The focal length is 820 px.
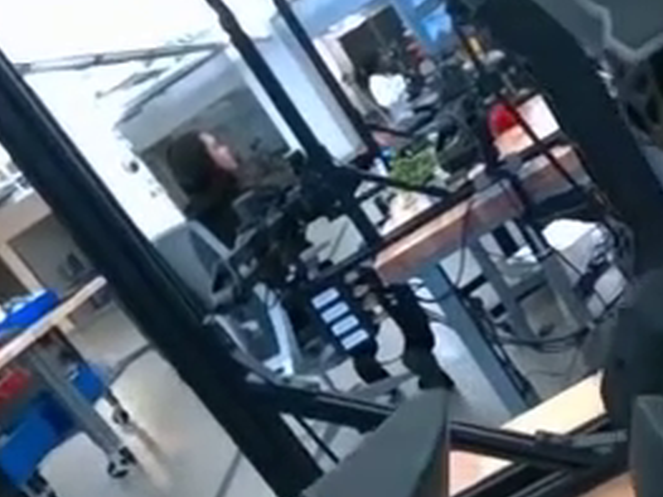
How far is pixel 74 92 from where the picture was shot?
4819 millimetres

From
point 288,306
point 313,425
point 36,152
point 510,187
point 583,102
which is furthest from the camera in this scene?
point 288,306

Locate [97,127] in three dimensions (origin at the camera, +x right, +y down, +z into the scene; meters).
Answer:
(-1.264, -0.662, 4.869)

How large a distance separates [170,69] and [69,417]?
2.056 meters

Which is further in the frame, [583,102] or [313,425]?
[313,425]

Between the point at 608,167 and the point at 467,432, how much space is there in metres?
0.252

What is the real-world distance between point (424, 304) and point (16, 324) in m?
3.721

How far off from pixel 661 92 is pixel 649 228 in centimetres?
28.2

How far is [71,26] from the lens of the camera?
474.9 cm

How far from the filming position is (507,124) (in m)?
2.136

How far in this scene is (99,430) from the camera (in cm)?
492.6

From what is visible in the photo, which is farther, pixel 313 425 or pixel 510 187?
pixel 510 187

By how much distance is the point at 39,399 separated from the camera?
15.934 ft

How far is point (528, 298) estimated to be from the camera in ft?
10.318

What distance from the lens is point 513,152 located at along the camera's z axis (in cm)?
202.7

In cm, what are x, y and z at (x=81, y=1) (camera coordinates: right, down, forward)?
(-129.7, -131.3, 473.5)

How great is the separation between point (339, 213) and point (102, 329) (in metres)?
3.688

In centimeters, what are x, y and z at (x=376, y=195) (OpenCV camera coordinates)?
(13.9, -14.9, 236.6)

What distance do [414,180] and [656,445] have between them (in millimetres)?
2141

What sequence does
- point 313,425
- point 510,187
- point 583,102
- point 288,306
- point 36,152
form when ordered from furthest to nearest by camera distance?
point 288,306 > point 510,187 > point 313,425 > point 36,152 > point 583,102

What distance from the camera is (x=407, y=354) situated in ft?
7.079

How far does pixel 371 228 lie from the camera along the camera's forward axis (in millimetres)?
2240
